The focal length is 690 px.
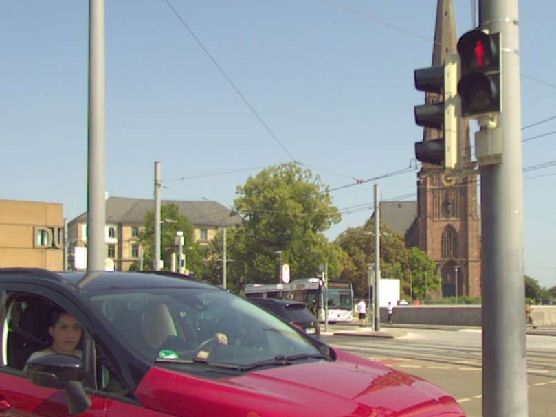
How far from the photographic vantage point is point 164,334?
14.2 feet

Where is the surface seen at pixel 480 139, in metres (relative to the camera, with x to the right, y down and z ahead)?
(1.45, -0.47, 4.98)

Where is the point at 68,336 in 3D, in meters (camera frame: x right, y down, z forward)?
(-1.57, 0.94, 5.06)

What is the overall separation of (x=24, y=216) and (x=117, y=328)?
40.7 m

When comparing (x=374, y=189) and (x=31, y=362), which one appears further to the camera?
(x=374, y=189)

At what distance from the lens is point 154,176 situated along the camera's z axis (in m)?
28.9

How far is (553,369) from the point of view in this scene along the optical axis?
14815mm

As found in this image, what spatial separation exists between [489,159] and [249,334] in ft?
6.70

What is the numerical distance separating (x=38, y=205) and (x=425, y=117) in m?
41.0

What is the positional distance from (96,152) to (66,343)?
5.26 meters

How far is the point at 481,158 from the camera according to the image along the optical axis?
4978 mm

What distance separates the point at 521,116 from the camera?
15.9 ft

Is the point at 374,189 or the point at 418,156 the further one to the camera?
the point at 374,189

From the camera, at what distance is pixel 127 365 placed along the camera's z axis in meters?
4.43

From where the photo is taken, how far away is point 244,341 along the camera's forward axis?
4.33 meters

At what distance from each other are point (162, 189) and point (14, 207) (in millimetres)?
17519

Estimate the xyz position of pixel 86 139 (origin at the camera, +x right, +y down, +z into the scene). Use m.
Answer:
(-2.69, -0.92, 9.78)

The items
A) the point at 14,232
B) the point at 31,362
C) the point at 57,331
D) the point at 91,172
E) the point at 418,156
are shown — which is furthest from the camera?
the point at 14,232

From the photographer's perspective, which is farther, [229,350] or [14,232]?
[14,232]

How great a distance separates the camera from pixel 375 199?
34.4 meters

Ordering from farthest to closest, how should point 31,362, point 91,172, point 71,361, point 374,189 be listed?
point 374,189, point 91,172, point 71,361, point 31,362

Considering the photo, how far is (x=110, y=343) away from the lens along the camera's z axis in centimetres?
451

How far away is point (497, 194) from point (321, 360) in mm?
1868
